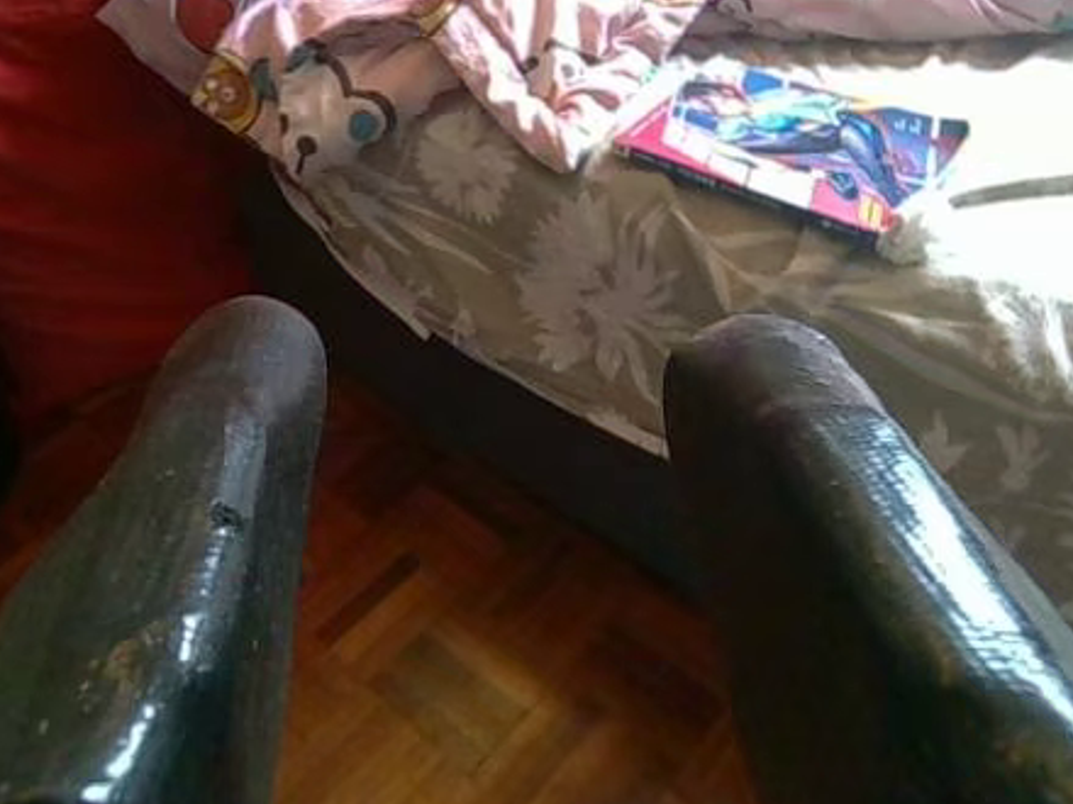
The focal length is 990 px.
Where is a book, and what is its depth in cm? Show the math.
Position in the image: (827, 157)
Edges: (650, 114), (931, 185)
Apparent size = sqrt((931 - 650)^2 + (185 - 114)^2) = 290 px
True size ≈ 20.7 cm
Depth = focal length * true size / apparent size = 990 * 20.7 / 290 = 70.7 cm
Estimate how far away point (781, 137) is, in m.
0.731
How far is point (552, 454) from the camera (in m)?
0.922
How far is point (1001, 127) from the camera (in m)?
0.735
